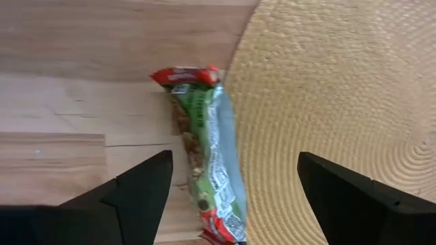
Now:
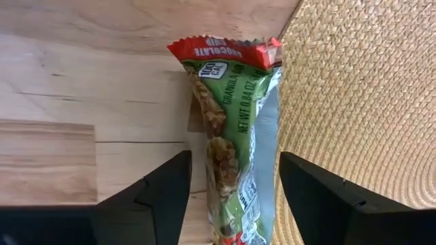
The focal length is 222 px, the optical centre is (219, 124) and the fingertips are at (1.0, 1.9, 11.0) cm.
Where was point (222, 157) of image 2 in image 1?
[189, 146]
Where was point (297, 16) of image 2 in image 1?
[239, 48]
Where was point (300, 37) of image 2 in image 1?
[244, 61]
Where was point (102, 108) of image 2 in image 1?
[109, 121]
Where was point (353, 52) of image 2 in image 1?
[287, 68]
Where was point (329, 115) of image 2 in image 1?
[280, 116]
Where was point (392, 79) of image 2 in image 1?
[324, 85]
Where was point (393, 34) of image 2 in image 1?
[315, 53]
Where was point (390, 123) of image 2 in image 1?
[334, 119]
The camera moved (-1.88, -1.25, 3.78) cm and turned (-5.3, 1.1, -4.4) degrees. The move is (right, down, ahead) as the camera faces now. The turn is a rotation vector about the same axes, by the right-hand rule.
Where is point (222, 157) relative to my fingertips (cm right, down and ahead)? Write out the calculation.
In image 1: (189, 146)
Lens distortion: small
Without the rotation = (189, 146) rotated by (5.3, -1.1, 4.4) degrees = (184, 123)
Disparity in x = 184 - 222 = -38 px
Pixels from centre = 184 - 219 = -35 px
Depth = (focal length * move right - pixels from centre * move ahead) / disparity = (222 * (-1.88) - (-35) * 3.78) / (-38) = (-417.36 - (-132.3)) / (-38) = -285.06 / (-38) = 7.5 cm
Right of the camera = (x - centre x) * depth / focal length = (222 - 219) * 7.5 / 222 = 0.1 cm
Down from the camera = (y - centre y) * depth / focal length = (157 - 124) * 7.5 / 222 = 1.1 cm
Offset = (right, down, depth) - fingertips = (0.1, 1.1, 7.5) - (1.0, 1.9, 11.0) = (-0.9, -0.8, -3.5) cm
Is that point where the fingertips would close? no
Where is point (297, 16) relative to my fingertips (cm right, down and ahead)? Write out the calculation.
In image 1: (239, 48)
Lens distortion: small
Without the rotation = (239, 48) rotated by (5.3, -1.1, 4.4) degrees = (242, 26)
Disparity in x = 242 - 297 = -55 px
Pixels from centre = 242 - 219 = 23 px
Depth = (focal length * move right - pixels from centre * move ahead) / disparity = (222 * (-1.88) - 23 * 3.78) / (-55) = (-417.36 - 86.94) / (-55) = -504.3 / (-55) = 9.2 cm
Right of the camera = (x - centre x) * depth / focal length = (297 - 219) * 9.2 / 222 = 3.2 cm
Down from the camera = (y - centre y) * depth / focal length = (16 - 124) * 9.2 / 222 = -4.5 cm
Offset = (right, down, depth) - fingertips = (3.2, -4.5, 9.2) - (1.0, 1.9, 11.0) = (2.2, -6.4, -1.8) cm
Is that point where the fingertips would close? no
